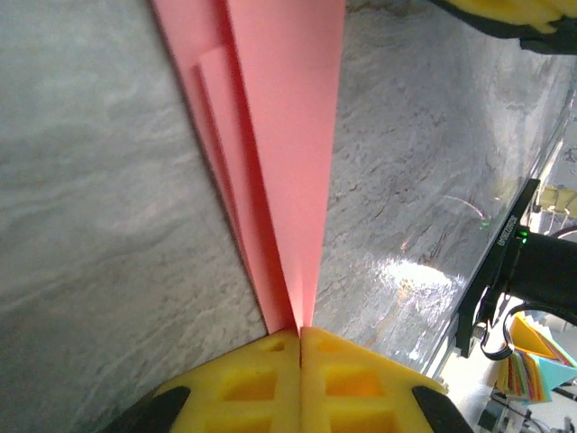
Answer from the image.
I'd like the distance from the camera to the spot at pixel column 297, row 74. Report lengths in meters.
I'd say 0.069 meters.
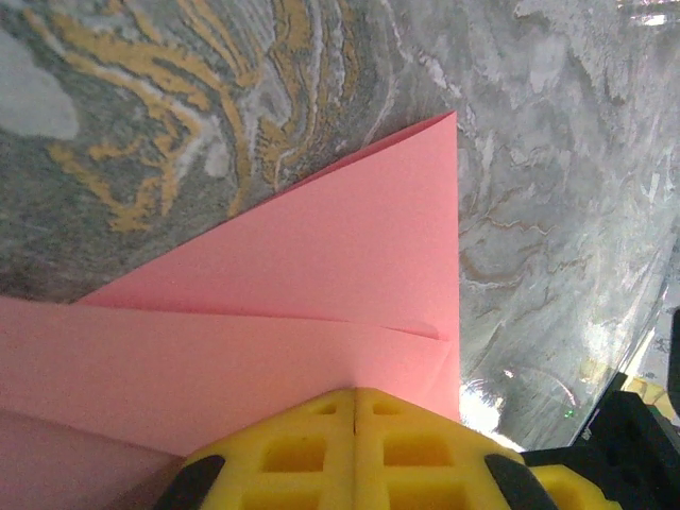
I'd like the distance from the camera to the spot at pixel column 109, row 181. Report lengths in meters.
I'd say 0.047 meters.
